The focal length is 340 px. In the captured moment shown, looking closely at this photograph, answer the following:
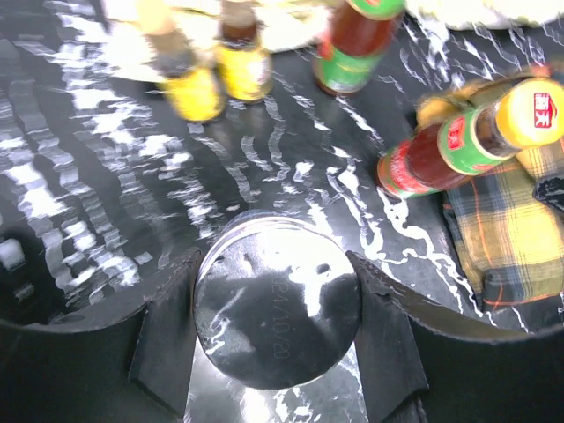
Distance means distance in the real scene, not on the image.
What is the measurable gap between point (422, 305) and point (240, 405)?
31.3 centimetres

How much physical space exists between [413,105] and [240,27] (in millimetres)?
213

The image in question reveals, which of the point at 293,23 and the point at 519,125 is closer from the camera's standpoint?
the point at 519,125

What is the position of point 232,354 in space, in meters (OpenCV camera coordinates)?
(-0.017, 0.045, 0.111)

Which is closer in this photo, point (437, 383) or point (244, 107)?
point (437, 383)

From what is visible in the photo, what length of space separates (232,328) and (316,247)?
38 mm

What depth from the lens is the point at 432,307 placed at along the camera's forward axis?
0.285 ft

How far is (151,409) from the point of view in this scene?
0.273 feet

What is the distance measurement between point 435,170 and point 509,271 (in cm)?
16.7

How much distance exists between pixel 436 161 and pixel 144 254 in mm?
279

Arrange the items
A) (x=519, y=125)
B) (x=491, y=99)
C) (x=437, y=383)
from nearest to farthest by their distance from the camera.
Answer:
(x=437, y=383), (x=519, y=125), (x=491, y=99)

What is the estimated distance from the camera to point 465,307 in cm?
35.3

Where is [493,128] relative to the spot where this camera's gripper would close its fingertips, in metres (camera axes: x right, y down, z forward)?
(0.116, -0.066, 0.035)

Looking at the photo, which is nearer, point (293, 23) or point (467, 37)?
point (293, 23)

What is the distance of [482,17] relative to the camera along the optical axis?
1.142ft

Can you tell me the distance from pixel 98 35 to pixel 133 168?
0.478 ft

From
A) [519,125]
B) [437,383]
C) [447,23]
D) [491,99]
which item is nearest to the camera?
[437,383]

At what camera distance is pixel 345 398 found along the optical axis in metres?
0.344

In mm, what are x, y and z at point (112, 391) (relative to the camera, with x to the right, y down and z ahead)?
(-33, 34, 65)

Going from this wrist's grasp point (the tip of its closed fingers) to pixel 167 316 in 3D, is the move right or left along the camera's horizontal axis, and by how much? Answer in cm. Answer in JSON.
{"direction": "left", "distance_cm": 2.9}

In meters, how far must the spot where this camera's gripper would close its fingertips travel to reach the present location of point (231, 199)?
0.210

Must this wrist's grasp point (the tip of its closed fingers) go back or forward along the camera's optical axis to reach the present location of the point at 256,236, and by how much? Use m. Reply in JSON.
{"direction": "back", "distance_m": 0.037}

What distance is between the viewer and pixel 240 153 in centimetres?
35.3

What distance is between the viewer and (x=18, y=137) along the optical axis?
345 millimetres

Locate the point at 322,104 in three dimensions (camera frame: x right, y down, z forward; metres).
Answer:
(0.041, -0.115, 0.359)

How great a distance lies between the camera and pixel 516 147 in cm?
17.9

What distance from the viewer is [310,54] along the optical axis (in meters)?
0.361
